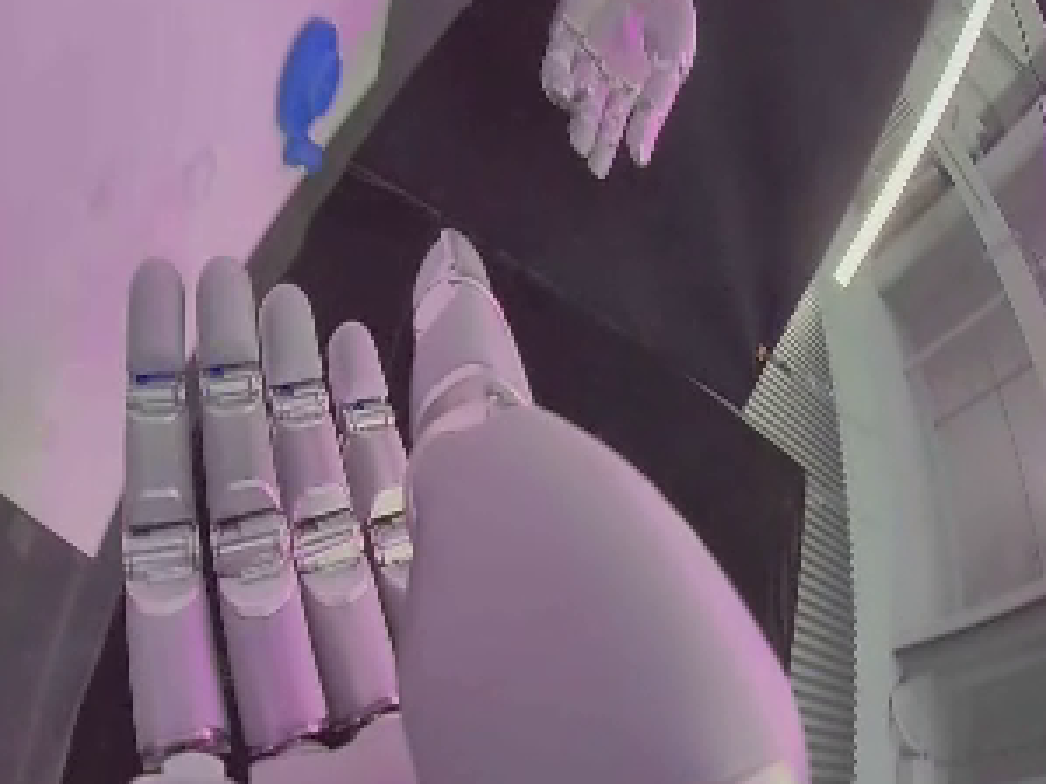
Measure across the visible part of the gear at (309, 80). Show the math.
Physical size ≈ 7.9 cm
Opposite edges: (287, 165), (325, 24)
Apparent size = √((325 − 287)² + (165 − 24)²) = 146 px
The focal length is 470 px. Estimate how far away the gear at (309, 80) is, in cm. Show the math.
Depth = focal length × physical size / apparent size = 470 × 7.9 / 146 = 25.4 cm
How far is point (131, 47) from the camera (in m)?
0.113
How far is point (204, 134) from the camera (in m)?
0.183
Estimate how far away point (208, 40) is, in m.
0.154
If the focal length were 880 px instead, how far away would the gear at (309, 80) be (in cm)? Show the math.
Depth = focal length × physical size / apparent size = 880 × 7.9 / 146 = 47.6 cm
